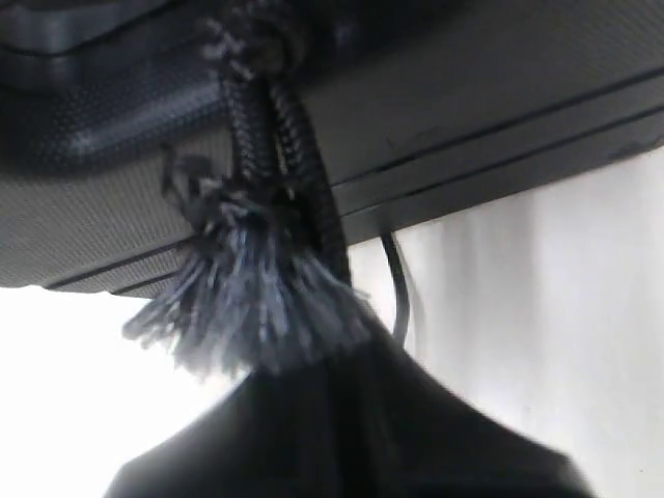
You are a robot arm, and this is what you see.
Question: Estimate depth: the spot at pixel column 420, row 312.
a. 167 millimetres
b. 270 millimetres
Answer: b. 270 millimetres

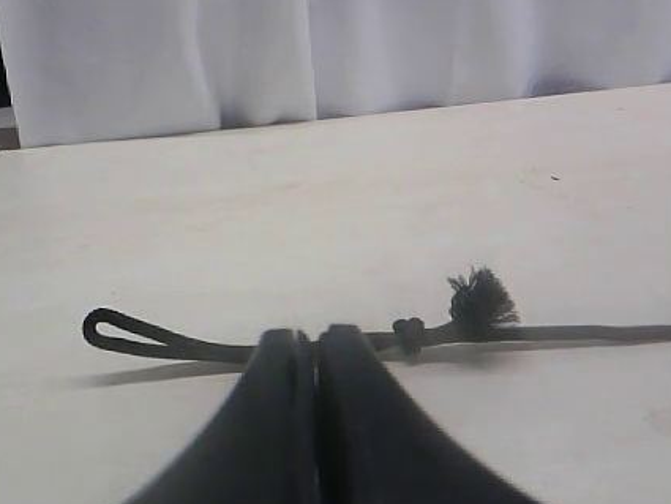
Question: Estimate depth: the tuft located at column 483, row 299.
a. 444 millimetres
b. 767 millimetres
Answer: a. 444 millimetres

